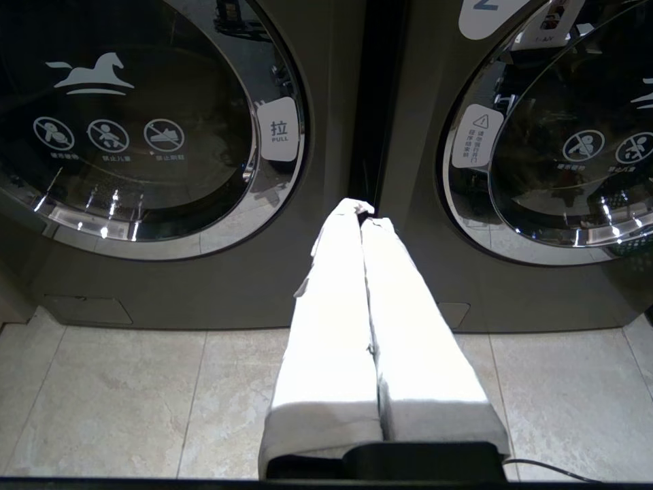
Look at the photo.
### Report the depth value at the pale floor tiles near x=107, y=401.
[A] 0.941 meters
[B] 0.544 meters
A

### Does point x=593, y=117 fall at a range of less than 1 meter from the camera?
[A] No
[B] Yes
B

